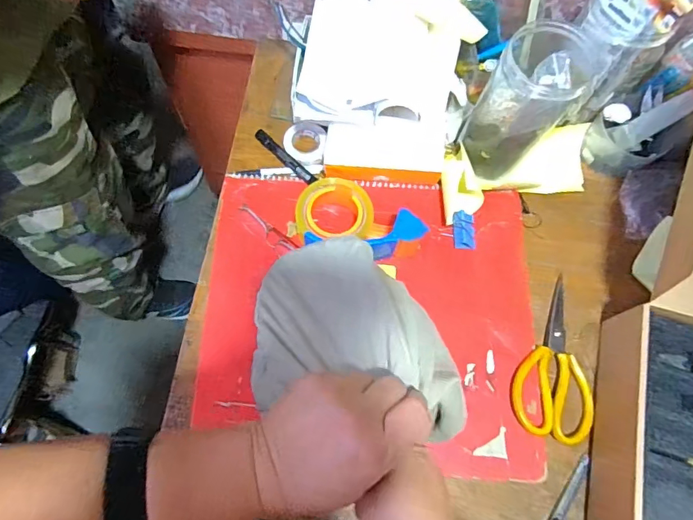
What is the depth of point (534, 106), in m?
0.529
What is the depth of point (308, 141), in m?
0.649
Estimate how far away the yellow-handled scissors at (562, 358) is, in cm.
56.0
